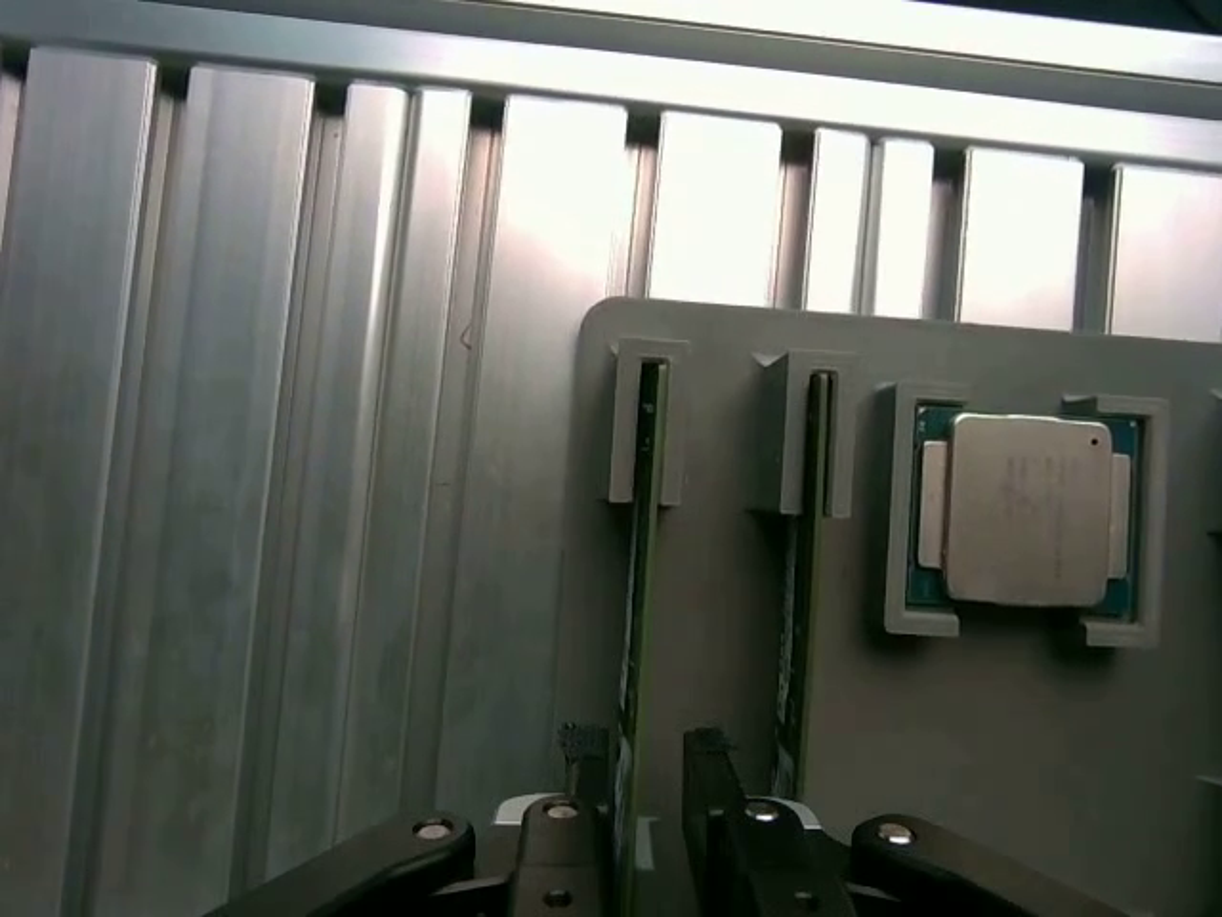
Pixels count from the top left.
Could you tell me whether the square silver processor chip at pixel (1028,501) would fit into a gap 70 millimetres wide? yes
Report the depth value at the grey parts holder at pixel (1058,749). Roughly is fine. Spell it out. one hundred eighty-one millimetres
